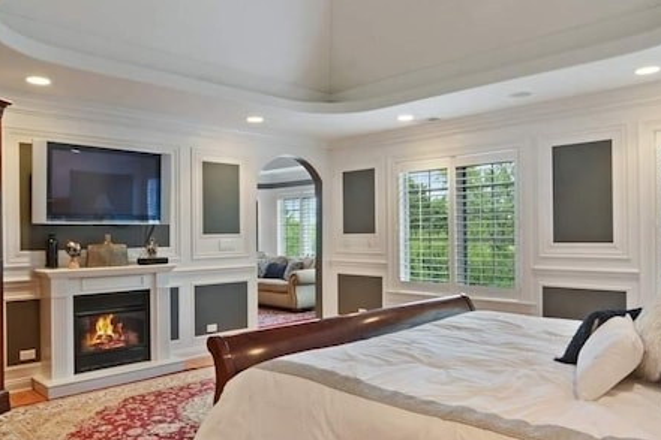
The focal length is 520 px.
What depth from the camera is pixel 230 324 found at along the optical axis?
5.79 metres

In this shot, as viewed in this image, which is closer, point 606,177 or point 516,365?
point 516,365

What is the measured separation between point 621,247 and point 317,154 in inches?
142

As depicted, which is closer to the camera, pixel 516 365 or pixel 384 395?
pixel 384 395

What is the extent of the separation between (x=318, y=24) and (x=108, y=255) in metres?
2.86

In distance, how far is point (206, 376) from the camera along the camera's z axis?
467cm

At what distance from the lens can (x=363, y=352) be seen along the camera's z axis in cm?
229

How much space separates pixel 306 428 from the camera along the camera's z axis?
1.81 meters

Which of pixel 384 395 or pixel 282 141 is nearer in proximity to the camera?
pixel 384 395

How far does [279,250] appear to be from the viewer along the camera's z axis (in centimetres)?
1118

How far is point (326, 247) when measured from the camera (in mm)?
6734

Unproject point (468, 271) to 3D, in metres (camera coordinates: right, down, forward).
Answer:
(1.43, 0.54, 5.42)

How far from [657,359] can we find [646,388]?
0.34ft

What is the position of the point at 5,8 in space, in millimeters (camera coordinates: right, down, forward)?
(-2117, -1376, 3377)

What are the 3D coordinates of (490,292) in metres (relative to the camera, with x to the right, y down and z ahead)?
(1.61, 0.74, 5.24)

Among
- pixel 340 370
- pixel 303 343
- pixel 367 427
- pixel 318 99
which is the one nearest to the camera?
pixel 367 427

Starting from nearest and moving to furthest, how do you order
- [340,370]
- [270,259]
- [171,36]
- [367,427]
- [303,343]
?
1. [367,427]
2. [340,370]
3. [303,343]
4. [171,36]
5. [270,259]

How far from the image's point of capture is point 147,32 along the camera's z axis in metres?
4.08

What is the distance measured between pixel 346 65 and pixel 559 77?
6.52 feet

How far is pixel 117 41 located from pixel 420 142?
326cm

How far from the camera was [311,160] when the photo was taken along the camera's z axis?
260 inches

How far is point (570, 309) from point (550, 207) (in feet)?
3.11

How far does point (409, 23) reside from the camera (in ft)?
14.7
